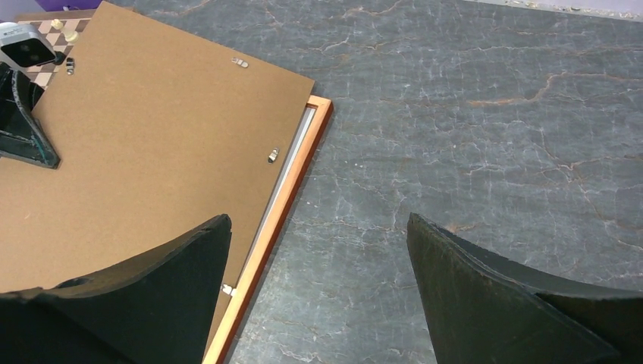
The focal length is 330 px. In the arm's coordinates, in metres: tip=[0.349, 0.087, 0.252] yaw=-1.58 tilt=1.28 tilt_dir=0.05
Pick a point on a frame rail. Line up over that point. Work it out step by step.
Frame rail: pixel (292, 182)
Going straight down, the gripper lands at: (361, 278)
Error right in the image: about -0.077 m
Error up in the image: about 0.115 m
Image right, in the arm's axes = (cos(yaw), sin(yaw)) = (cos(-1.58), sin(-1.58)) = (-0.009, -1.000)
Image up, in the arm's axes = (-sin(yaw), cos(yaw)) = (1.000, -0.009)
Move = error right * image right + error up * image up = -0.077 * (-0.009, -1.000) + 0.115 * (1.000, -0.009) = (0.116, 0.076) m
Goal = tip + move = (0.349, 0.087) + (0.116, 0.076) = (0.465, 0.163) m
Distance to move = sqrt(0.116^2 + 0.076^2) = 0.139 m
Lined up to begin with (within 0.02 m)? 0.139 >= 0.02, so no
